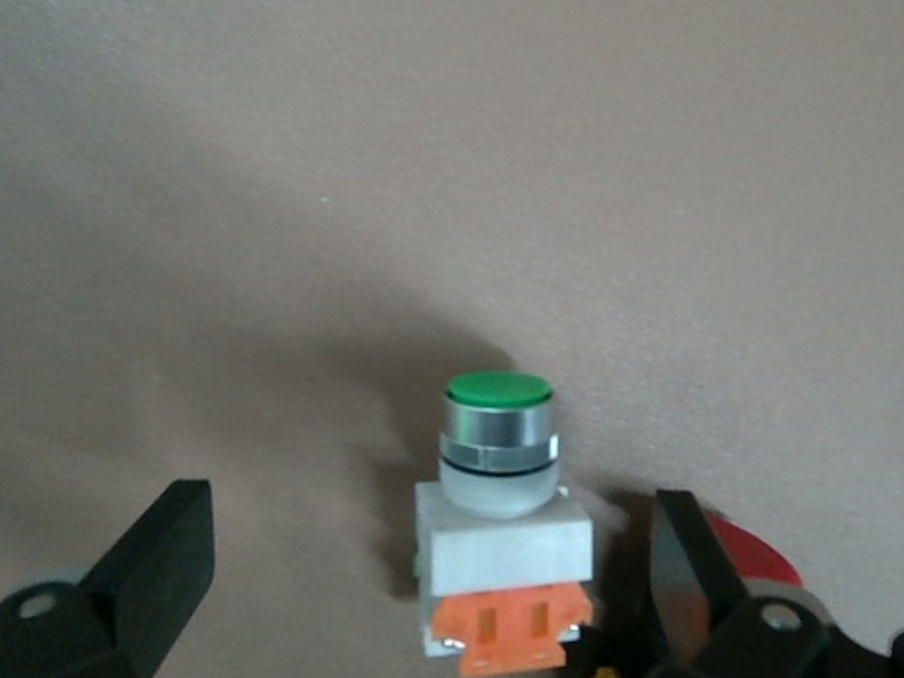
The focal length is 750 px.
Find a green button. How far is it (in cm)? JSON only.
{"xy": [495, 387], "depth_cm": 16.5}
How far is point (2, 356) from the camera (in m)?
0.161
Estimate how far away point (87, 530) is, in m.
0.168
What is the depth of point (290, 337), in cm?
17.4
